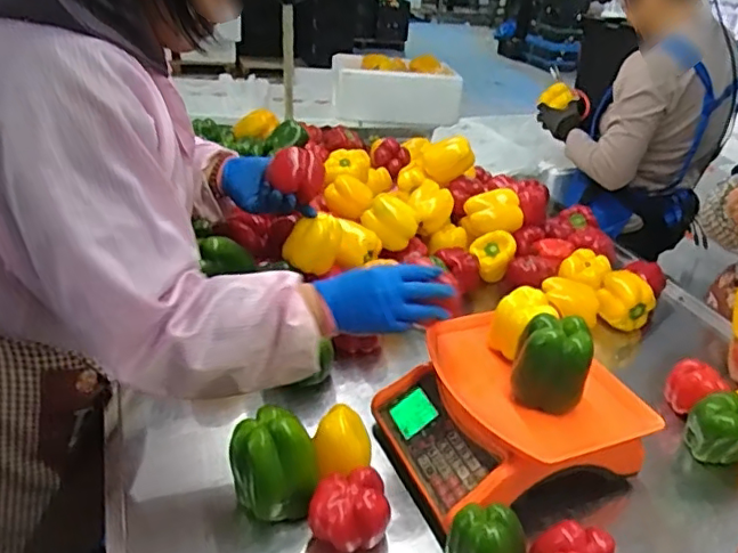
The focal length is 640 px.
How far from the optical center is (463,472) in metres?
0.77

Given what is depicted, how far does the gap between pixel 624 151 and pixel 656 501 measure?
93.4 centimetres

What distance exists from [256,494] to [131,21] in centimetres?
54.7

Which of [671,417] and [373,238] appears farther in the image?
[373,238]

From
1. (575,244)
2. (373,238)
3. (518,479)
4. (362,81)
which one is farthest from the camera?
(362,81)

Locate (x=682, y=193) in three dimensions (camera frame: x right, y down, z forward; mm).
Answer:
(788, -209, 1579)

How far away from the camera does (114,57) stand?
683 mm

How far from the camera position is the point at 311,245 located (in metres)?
1.07

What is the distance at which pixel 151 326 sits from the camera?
68.5cm

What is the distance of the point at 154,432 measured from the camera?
99.0 cm

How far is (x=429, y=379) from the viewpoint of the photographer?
887mm

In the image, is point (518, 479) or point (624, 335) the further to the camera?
point (624, 335)

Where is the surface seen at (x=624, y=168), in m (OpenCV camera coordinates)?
(0.627, -0.266, 1.552)

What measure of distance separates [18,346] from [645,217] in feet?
4.64

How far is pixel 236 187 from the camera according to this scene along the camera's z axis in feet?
3.51

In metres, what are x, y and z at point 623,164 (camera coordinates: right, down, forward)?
(0.623, -0.274, 1.549)

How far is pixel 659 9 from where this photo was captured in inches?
62.44

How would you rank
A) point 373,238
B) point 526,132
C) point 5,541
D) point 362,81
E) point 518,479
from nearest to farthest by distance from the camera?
point 518,479
point 5,541
point 373,238
point 526,132
point 362,81

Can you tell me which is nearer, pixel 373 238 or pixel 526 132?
pixel 373 238

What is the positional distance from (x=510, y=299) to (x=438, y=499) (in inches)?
11.16

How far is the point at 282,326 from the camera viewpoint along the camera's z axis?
740mm

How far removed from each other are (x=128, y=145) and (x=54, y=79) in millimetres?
88

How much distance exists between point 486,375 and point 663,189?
100.2 cm
